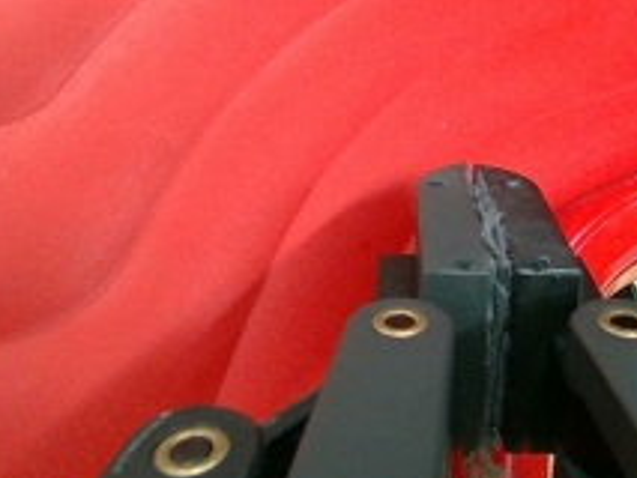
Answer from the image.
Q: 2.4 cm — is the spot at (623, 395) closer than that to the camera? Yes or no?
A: no
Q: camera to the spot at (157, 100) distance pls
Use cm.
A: ~15.1 cm
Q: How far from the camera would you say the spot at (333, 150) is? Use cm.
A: ~15.3 cm
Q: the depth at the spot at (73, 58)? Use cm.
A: ~15.1 cm
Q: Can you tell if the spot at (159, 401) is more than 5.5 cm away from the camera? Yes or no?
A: yes
